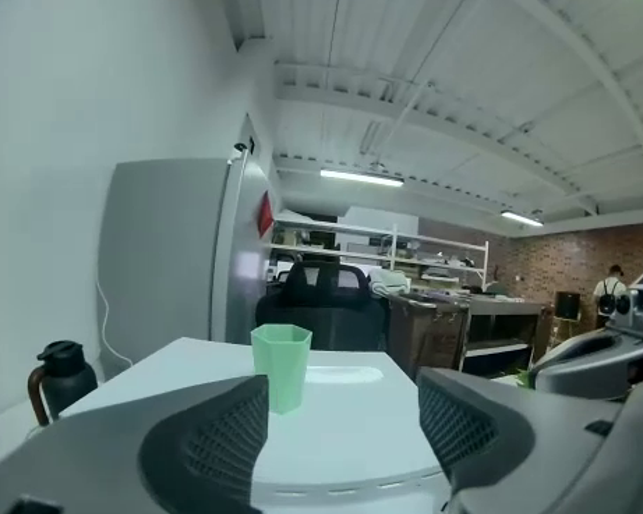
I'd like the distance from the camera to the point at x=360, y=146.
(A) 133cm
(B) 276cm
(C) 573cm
(B)
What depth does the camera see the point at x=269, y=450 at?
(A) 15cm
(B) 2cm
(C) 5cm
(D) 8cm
(A)
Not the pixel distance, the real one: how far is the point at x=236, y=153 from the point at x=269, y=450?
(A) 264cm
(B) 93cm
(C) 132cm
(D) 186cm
(B)
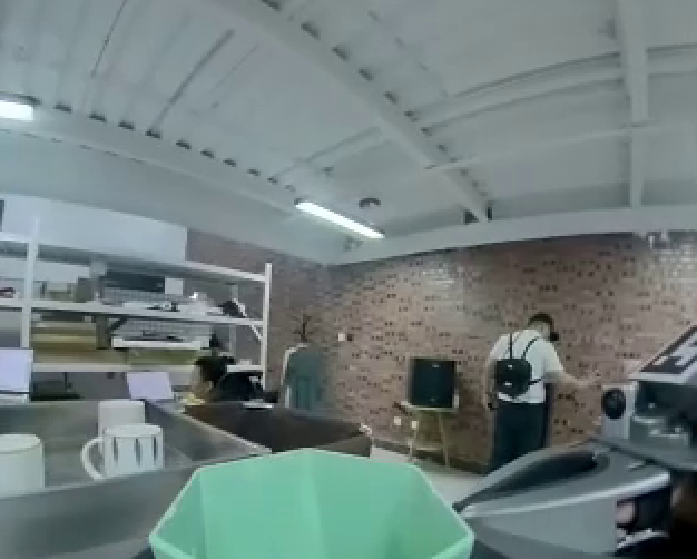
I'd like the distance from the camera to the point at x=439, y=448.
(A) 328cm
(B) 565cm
(A)
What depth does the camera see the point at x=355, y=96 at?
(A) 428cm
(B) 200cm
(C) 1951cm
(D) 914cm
(B)
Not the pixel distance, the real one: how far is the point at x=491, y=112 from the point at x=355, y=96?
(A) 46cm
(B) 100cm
(B)
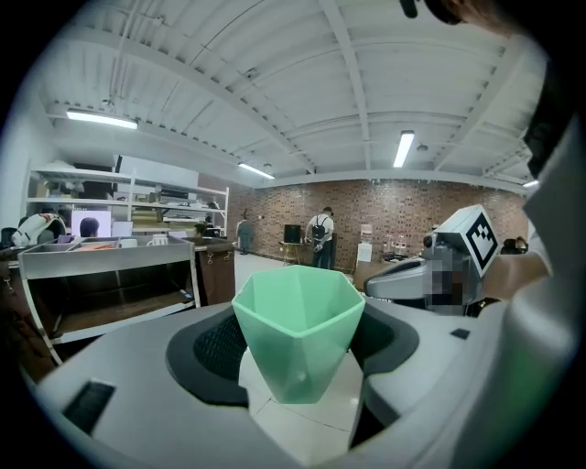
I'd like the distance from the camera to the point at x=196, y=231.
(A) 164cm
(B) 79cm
(A)
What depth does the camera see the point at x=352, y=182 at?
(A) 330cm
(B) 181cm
(A)
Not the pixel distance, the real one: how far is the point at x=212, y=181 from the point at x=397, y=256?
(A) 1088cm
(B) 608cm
(B)
